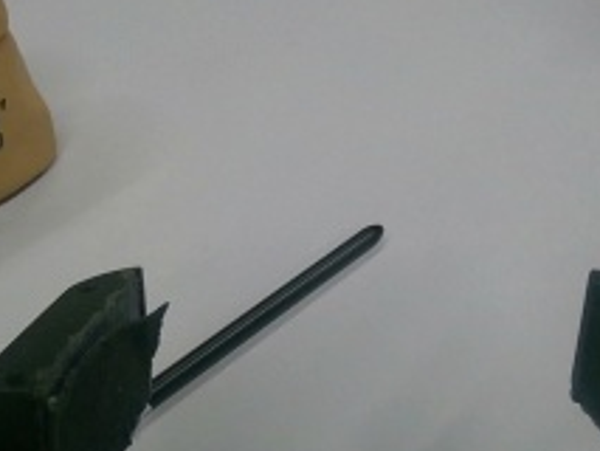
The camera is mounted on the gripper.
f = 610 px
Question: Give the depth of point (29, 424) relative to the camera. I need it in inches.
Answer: 2.5

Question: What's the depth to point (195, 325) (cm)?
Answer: 20.5

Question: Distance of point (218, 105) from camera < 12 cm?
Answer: no

